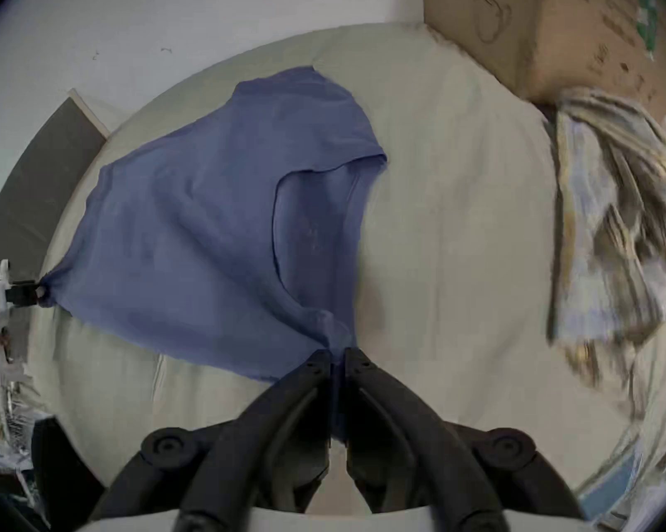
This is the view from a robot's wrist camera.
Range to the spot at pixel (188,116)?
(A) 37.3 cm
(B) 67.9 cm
A

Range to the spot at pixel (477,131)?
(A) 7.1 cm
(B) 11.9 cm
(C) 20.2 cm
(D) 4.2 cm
C

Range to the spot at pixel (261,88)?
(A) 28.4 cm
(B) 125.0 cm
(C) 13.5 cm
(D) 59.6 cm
A

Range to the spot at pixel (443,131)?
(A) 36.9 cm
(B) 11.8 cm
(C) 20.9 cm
C

